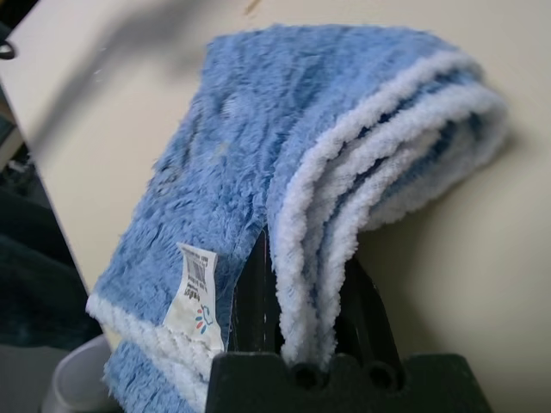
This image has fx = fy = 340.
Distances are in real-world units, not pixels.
(1) How far off is the spot at pixel <496, 189> from the spot at pixel <423, 103>?
Solution: 1.6 inches
(2) Camera distance of the spot at pixel <305, 43>?
Solution: 4.9 inches
(3) how far away is the spot at pixel <496, 189> from the camera in this shot
Solution: 4.0 inches
(4) Is it the spot at pixel <287, 60> or the spot at pixel <462, 342> that's farther from the camera?
Solution: the spot at pixel <287, 60>
(5) Need depth of the spot at pixel <312, 97> from the camera.
Solution: 4.5 inches
(6) How far is the spot at pixel <423, 103> from where the picture was taken?
Solution: 3.4 inches
(7) Estimate the camera's range to the spot at pixel <379, 368>.
Solution: 2.5 inches
